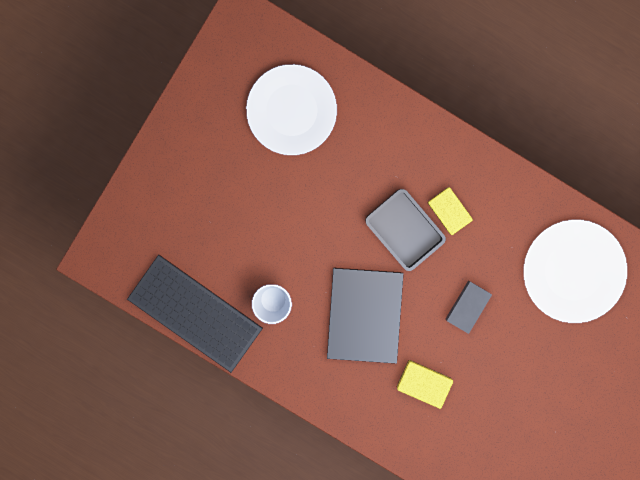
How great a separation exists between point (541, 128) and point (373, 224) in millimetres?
865

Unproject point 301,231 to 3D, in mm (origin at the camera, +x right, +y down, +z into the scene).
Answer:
(-44, -20, 3013)

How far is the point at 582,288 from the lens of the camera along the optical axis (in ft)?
9.90

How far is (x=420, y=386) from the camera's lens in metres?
3.00

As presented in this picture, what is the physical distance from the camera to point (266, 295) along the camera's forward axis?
3018 mm

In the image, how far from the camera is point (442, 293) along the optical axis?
9.915 ft

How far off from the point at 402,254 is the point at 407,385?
30.7cm

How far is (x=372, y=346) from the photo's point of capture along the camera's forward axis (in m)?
3.00

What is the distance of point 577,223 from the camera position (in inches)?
117.97

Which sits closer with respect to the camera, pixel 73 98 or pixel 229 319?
pixel 229 319

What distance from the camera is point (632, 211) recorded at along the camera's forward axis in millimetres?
3665

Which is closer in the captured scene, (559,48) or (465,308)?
(465,308)

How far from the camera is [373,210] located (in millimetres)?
3006

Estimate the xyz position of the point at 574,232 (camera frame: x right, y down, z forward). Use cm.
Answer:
(59.7, -1.8, 300.4)

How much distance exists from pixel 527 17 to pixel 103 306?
1.46 meters

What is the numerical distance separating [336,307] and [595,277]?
0.61 metres
